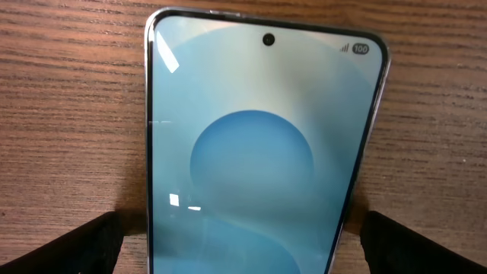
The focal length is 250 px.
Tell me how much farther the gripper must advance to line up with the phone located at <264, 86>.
1.0 cm.

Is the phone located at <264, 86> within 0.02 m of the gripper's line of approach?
No

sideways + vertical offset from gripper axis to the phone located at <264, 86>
0.8 cm to the right / 5.2 cm up.

